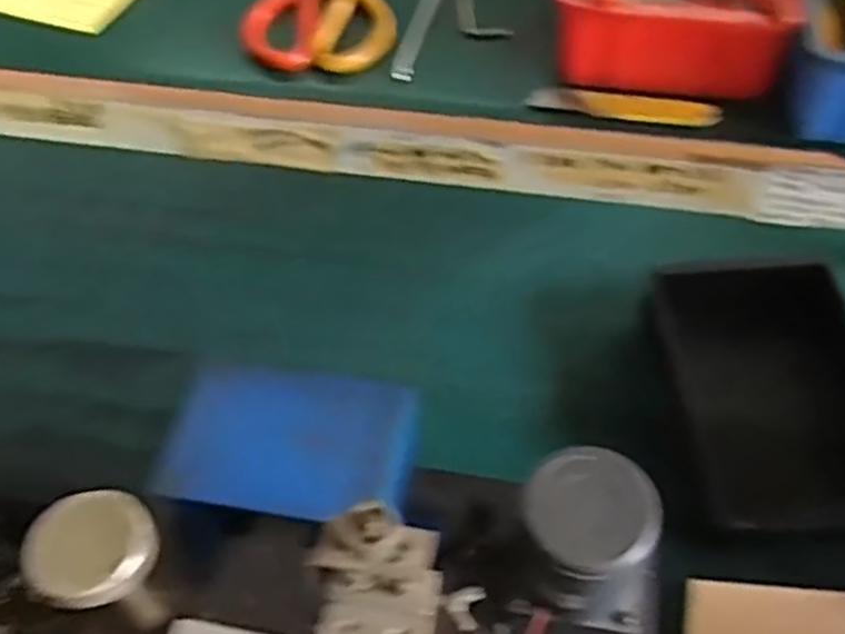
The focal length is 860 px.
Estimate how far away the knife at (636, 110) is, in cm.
49.3
